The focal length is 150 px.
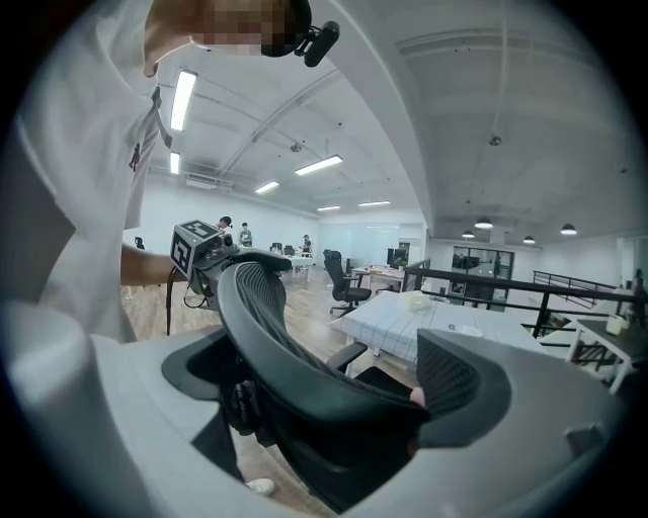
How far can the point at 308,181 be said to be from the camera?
17.755ft

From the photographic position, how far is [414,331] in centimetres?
69.5

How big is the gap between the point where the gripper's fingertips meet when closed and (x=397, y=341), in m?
0.775

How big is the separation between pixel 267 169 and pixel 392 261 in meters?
4.759

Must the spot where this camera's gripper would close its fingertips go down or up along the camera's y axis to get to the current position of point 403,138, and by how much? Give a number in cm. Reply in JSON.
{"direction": "up", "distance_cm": 107.8}

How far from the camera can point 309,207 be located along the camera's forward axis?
6.476 meters

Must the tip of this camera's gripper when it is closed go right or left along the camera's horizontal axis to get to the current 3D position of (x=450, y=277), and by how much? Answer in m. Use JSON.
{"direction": "right", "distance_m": 1.229}

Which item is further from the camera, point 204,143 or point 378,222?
point 378,222

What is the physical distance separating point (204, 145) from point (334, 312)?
190.61 inches

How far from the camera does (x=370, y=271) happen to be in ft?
8.828

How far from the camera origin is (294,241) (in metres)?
6.673

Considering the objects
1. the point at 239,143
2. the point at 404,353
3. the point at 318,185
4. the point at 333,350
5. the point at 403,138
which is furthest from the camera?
the point at 318,185

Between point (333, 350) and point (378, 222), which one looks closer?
point (333, 350)

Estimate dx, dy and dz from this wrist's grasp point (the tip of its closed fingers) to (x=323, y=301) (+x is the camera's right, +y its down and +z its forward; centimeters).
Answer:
(-5.2, 86.9, 297.8)

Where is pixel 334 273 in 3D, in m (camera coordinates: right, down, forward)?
(0.128, 0.255, 2.365)

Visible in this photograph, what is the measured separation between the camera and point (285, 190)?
6.070 metres

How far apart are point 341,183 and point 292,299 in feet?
14.668

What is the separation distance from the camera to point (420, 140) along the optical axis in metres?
2.278

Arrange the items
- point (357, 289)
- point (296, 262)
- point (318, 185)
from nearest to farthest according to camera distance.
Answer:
point (357, 289)
point (296, 262)
point (318, 185)

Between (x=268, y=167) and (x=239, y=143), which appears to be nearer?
(x=239, y=143)

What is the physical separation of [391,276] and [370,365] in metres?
1.479

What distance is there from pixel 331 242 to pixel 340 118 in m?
4.485

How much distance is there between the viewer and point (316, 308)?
2.752 m

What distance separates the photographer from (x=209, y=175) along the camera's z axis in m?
3.761

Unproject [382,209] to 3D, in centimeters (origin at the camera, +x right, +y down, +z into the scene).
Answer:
(220.9, -187.8, 573.7)

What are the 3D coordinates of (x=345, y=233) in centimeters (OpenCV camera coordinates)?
(78.6, -97.9, 614.2)

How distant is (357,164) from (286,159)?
6.745ft
